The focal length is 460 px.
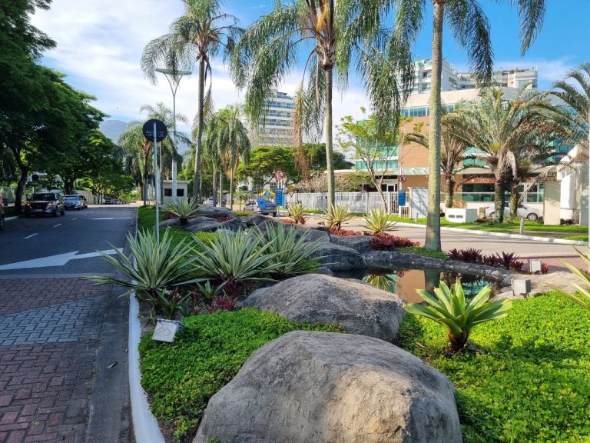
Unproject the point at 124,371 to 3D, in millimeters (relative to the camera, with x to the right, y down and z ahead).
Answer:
(-1763, 1549, 4750)

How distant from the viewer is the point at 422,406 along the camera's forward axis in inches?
101

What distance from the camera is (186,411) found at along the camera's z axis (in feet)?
11.3

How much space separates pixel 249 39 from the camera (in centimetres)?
1652

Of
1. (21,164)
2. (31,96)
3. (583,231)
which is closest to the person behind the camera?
(31,96)

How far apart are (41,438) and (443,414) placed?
2943 mm

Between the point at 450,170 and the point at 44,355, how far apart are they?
30448 millimetres

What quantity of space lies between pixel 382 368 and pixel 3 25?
1467 centimetres

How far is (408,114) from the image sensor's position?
54750mm

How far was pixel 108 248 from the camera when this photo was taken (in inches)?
551

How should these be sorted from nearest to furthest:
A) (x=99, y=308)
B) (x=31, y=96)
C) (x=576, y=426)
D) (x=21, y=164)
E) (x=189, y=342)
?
(x=576, y=426) → (x=189, y=342) → (x=99, y=308) → (x=31, y=96) → (x=21, y=164)

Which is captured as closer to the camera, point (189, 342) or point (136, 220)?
point (189, 342)

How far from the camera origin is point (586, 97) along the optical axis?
19.2 metres

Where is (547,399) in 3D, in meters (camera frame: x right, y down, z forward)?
(1.78, 1.26, 3.25)

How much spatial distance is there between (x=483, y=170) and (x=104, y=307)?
43297 mm

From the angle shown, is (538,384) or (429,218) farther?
(429,218)

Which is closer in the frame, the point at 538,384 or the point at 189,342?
the point at 538,384

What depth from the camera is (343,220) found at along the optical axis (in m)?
17.3

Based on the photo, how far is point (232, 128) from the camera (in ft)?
144

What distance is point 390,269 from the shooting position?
38.5 ft

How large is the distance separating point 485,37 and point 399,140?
19975 millimetres

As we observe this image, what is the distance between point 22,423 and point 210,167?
189ft

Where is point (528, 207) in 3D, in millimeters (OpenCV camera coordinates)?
(17204, -1045, 33875)
